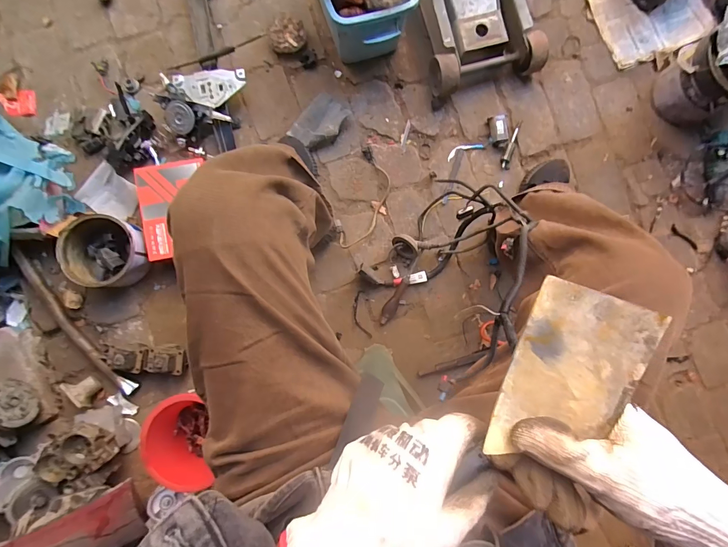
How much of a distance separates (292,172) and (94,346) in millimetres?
602

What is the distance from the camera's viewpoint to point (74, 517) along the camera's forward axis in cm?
64.1

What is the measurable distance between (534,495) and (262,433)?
259mm

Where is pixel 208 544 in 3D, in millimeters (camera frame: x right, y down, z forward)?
(-95, 166, 222)

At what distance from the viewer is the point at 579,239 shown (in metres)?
0.483

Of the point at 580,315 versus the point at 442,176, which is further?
the point at 442,176

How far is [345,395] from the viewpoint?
1.394ft

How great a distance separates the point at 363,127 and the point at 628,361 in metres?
0.786

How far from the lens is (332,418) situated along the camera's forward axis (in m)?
0.403

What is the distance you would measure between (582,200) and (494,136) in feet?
1.121

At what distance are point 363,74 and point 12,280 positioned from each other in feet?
3.092

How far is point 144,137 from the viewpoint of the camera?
848 mm

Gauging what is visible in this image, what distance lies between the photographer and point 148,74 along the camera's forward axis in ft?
2.881

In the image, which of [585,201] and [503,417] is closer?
[503,417]

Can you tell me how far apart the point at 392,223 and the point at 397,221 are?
0.012 meters

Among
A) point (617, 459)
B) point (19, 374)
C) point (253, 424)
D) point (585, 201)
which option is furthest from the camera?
point (19, 374)

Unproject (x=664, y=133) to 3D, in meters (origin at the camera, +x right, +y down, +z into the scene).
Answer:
(0.726, -0.337, 0.875)

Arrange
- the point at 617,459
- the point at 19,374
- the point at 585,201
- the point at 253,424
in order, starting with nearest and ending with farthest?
the point at 617,459
the point at 253,424
the point at 585,201
the point at 19,374

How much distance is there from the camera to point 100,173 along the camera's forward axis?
0.850 meters

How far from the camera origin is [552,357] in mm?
234

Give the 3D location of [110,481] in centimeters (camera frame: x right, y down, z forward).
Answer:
(-53.2, 43.5, 75.9)

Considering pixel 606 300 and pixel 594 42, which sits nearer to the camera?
pixel 606 300

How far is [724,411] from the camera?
0.858 m
